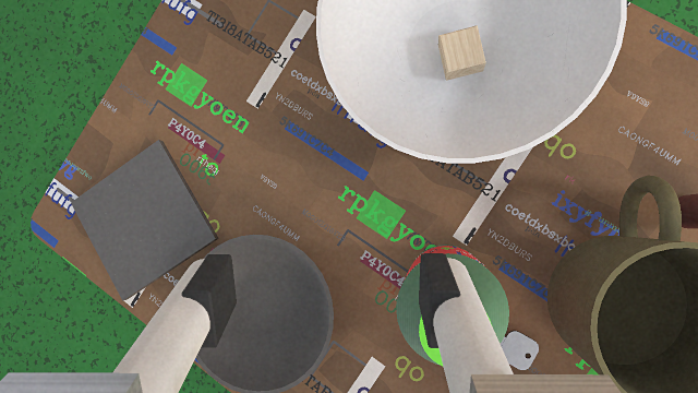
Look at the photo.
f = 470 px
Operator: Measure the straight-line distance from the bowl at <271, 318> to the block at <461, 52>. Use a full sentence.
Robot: The direct distance between the bowl at <271, 318> and the block at <461, 52> works out to 9.5 in.
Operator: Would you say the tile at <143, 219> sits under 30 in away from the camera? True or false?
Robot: true
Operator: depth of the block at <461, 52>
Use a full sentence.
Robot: Relative to the camera, the block at <461, 52> sits at a depth of 12.8 in.
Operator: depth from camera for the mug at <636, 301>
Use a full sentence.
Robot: In this image, the depth of the mug at <636, 301> is roughly 12.5 in.
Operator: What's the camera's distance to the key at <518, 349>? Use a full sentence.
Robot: Looking through the camera, the key at <518, 349> is about 13.0 in away.
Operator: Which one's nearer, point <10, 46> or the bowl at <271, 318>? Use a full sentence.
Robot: Between the bowl at <271, 318> and point <10, 46>, the nearer to the camera turns out to be the bowl at <271, 318>.
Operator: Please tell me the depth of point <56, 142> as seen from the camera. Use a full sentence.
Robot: Point <56, 142> sits 16.1 in from the camera.
